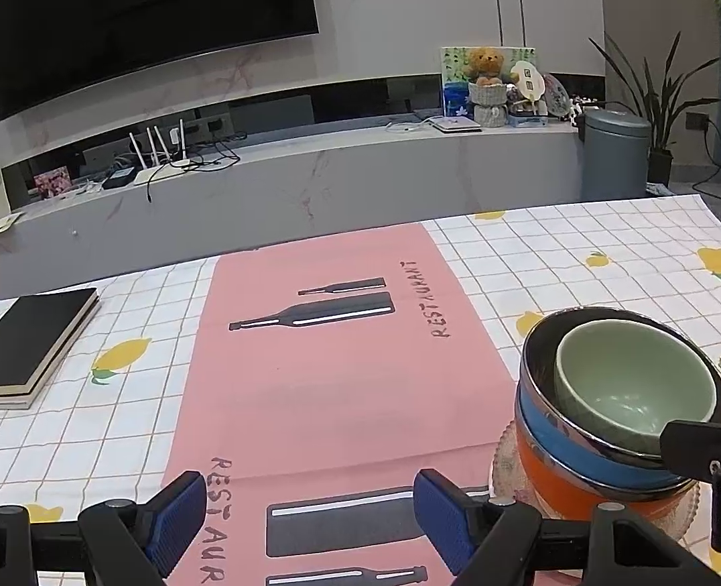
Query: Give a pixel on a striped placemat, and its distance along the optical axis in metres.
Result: not in the image
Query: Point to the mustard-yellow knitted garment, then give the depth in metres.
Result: can't see any mustard-yellow knitted garment
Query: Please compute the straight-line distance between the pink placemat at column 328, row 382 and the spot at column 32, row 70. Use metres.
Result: about 1.68 m
